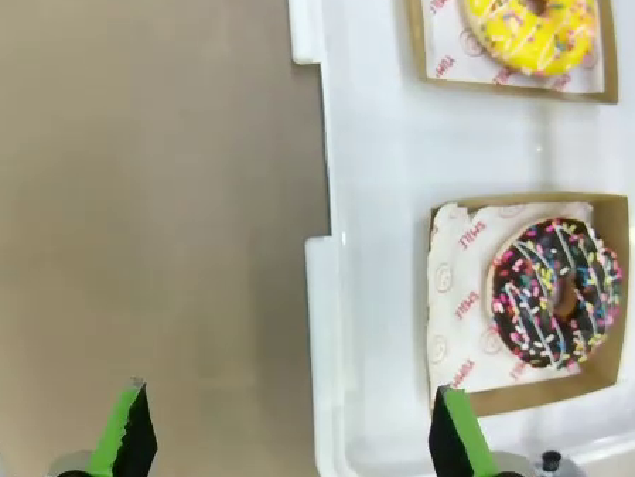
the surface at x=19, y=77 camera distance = 0.28 m
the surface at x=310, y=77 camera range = 0.30 m
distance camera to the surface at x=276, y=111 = 0.30 m
